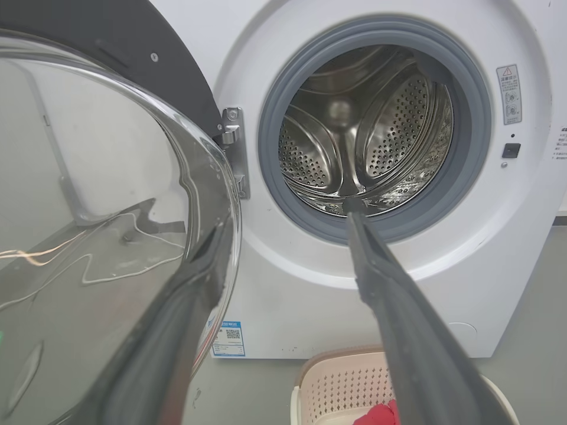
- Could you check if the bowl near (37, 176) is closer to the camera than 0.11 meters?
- No.
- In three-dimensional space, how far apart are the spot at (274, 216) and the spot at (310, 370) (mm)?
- 261 millimeters.
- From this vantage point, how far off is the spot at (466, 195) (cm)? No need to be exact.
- 45 centimeters.
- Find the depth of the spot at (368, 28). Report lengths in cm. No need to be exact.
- 35 centimeters.
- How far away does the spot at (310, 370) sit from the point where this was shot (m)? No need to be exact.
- 0.48 meters.
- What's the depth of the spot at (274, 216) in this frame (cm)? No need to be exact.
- 49 centimeters.
